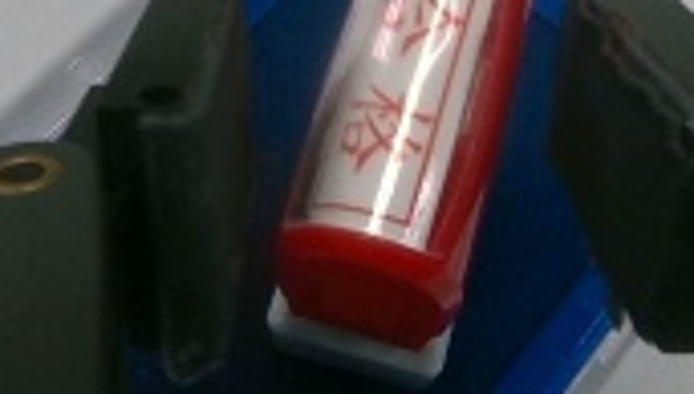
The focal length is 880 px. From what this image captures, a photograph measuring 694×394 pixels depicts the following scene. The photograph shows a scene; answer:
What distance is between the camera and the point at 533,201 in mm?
137

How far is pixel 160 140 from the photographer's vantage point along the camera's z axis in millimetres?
77

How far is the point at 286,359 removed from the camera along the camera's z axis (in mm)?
129

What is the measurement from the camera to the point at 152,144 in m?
0.08

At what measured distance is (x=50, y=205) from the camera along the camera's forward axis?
0.240 ft

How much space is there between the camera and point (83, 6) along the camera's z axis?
162mm

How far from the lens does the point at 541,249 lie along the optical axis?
0.13 m

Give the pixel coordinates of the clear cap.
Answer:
(407, 140)

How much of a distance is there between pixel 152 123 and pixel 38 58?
9.2 centimetres

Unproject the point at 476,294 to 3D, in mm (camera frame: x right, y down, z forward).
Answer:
(19, 14, 132)

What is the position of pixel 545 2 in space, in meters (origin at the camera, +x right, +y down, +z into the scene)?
(0.033, -0.033, 0.146)

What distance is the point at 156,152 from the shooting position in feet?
0.25
